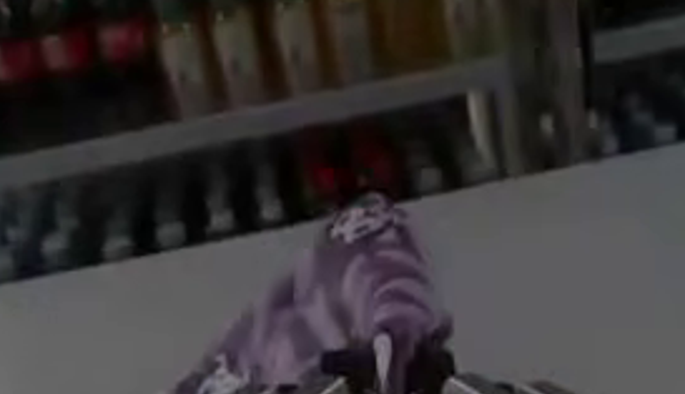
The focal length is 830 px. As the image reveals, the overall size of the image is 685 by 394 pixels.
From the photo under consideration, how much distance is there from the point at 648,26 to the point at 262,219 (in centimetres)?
57.2

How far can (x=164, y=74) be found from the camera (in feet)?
3.46

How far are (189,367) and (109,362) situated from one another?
0.05 meters

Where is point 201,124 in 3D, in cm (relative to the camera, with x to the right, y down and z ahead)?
(-17.9, -9.3, 104.4)

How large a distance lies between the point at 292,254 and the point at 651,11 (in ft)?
2.53

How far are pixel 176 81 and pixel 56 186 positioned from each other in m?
0.35

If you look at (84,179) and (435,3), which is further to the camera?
(84,179)

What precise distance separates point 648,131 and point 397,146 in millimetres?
364

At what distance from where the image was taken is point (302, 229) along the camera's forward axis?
1.833 feet

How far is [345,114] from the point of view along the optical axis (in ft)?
3.49

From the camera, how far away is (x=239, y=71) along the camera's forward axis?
105.2cm

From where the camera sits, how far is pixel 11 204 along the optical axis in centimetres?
126.4

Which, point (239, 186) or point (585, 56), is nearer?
point (585, 56)

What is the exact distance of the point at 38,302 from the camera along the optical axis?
0.53 m

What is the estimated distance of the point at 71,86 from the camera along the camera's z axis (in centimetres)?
104.0

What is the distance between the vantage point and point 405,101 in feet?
3.49

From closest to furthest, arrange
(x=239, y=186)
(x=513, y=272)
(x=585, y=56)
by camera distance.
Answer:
(x=513, y=272), (x=585, y=56), (x=239, y=186)

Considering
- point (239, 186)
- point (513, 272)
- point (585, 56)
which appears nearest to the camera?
point (513, 272)

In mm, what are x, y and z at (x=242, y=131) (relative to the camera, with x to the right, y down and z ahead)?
(-129, -84, 1053)

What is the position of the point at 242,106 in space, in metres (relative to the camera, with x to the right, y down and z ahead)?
(-0.131, -0.118, 1.067)

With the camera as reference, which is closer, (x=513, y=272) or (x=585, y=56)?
(x=513, y=272)

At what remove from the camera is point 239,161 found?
1309 mm

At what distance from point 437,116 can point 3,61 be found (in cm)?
66.1
